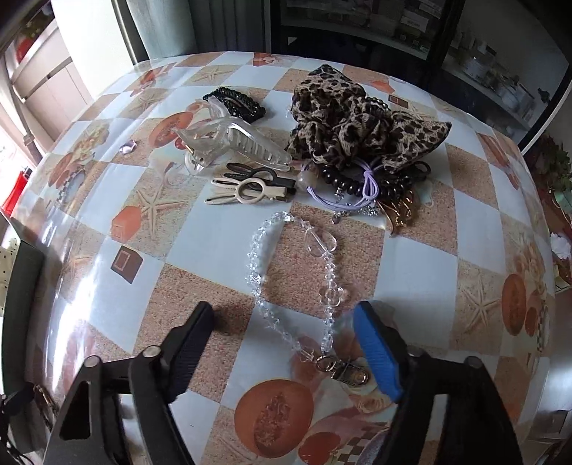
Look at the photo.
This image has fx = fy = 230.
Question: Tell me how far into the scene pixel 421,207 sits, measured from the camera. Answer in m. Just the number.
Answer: 0.149

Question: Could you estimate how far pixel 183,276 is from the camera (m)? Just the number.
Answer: 0.126

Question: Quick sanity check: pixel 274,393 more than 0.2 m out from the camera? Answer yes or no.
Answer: No.

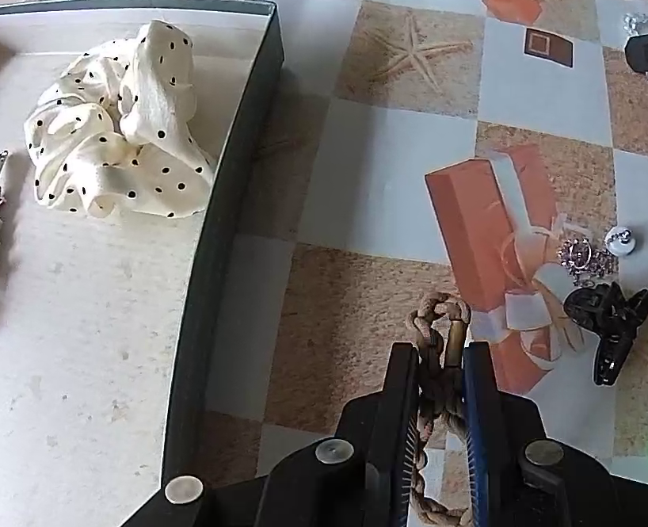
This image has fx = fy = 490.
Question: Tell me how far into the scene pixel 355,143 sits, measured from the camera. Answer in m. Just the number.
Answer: 0.196

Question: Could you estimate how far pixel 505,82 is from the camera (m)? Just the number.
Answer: 0.200

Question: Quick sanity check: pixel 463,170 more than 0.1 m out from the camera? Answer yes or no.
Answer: Yes.

